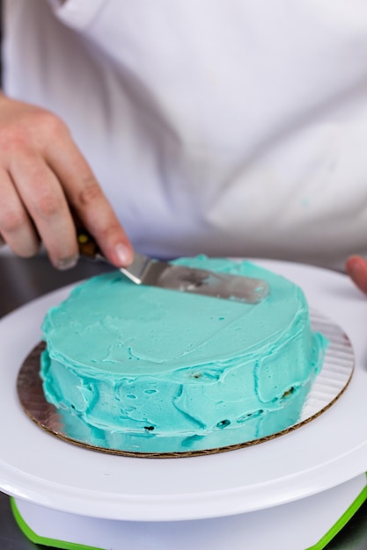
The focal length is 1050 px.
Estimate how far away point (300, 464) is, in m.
0.673
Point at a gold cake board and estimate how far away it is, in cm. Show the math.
Position in the image: (310, 410)
Edge pixels: (30, 416), (349, 379)
Span in pixels = sqrt((349 - 30)**2 + (416 - 379)**2) = 321 px
Actual span ~ 23.6 cm
Depth = focal length * actual span / span in pixels = 1050 * 23.6 / 321 = 77.2 cm
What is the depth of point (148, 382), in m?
0.725
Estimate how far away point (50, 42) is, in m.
1.091
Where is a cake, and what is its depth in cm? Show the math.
Position in the image: (180, 362)
Edge pixels: (40, 367), (323, 354)
Span in pixels = sqrt((323 - 40)**2 + (367 - 354)**2) = 283 px
Actual span ~ 20.2 cm
Depth = focal length * actual span / span in pixels = 1050 * 20.2 / 283 = 74.9 cm
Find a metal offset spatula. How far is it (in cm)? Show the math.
Position in the image: (181, 275)
Edge pixels: (79, 250), (266, 296)
Span in pixels = sqrt((266 - 79)**2 + (296 - 250)**2) = 193 px
Actual span ~ 15.6 cm
Depth = focal length * actual span / span in pixels = 1050 * 15.6 / 193 = 84.9 cm
